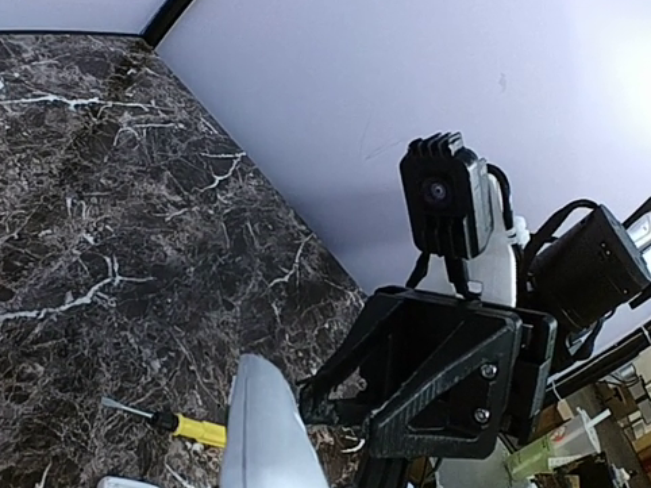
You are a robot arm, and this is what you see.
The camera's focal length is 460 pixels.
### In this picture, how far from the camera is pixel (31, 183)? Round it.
It's about 0.38 meters away.

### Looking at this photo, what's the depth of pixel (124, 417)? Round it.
Close to 0.32 meters.

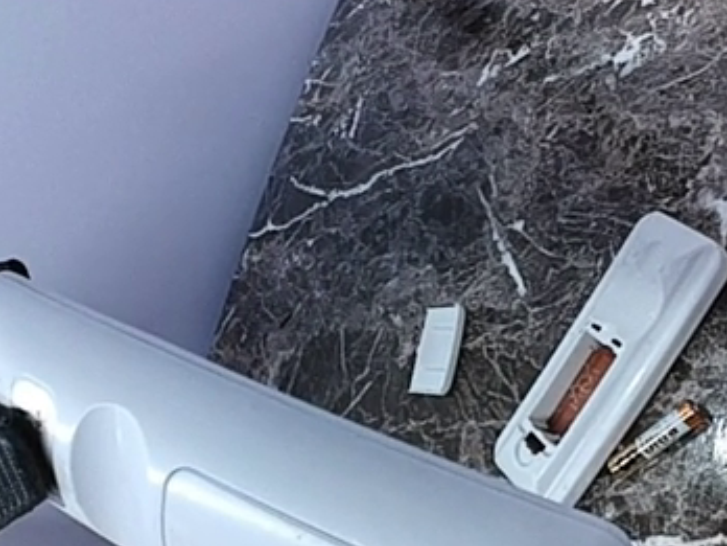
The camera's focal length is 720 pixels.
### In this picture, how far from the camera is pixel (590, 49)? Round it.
It's about 0.38 meters away.

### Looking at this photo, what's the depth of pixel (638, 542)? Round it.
Close to 0.25 meters.

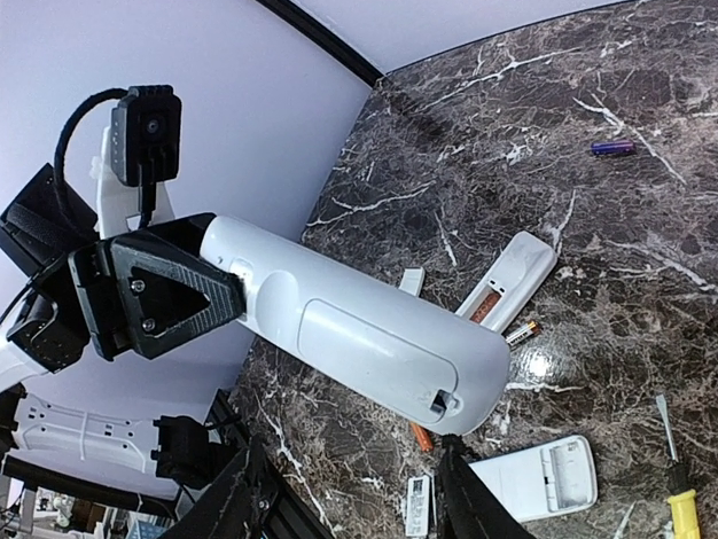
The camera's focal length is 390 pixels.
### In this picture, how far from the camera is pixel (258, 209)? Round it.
It's about 0.70 meters away.

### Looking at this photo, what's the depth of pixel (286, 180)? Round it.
Close to 0.72 meters.

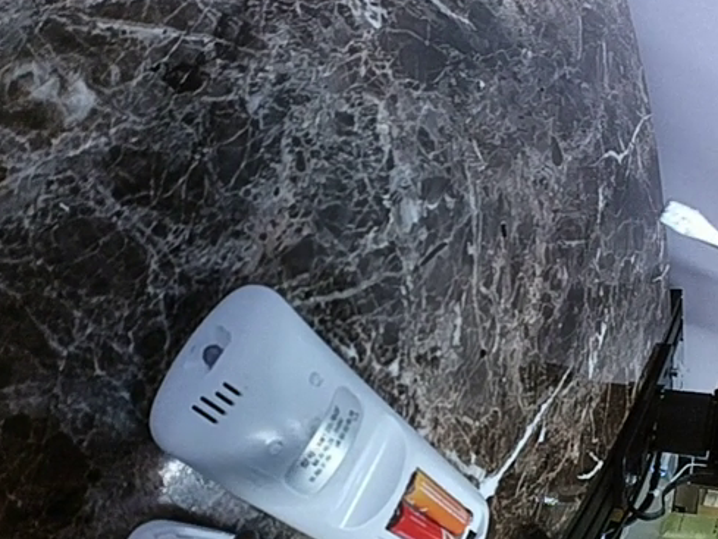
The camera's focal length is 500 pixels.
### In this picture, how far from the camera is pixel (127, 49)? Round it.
It's about 0.10 meters away.

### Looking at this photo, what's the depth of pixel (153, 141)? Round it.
Close to 0.11 meters.

